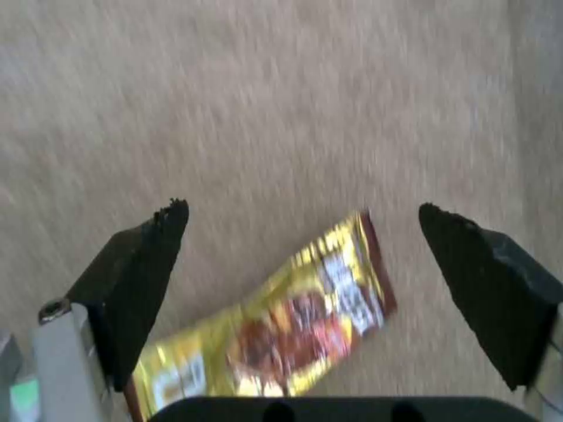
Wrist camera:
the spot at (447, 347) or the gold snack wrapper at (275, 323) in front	The gold snack wrapper at (275, 323).
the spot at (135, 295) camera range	84 mm.
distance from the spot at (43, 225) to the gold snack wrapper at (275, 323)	173 mm.
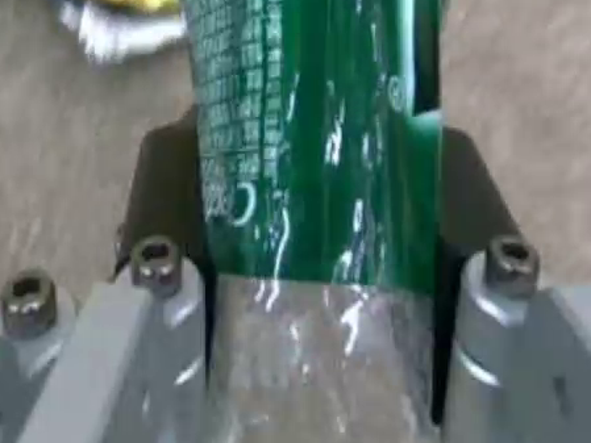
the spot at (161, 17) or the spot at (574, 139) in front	The spot at (161, 17).
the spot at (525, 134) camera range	175 mm.
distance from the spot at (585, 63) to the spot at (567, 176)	26 mm.
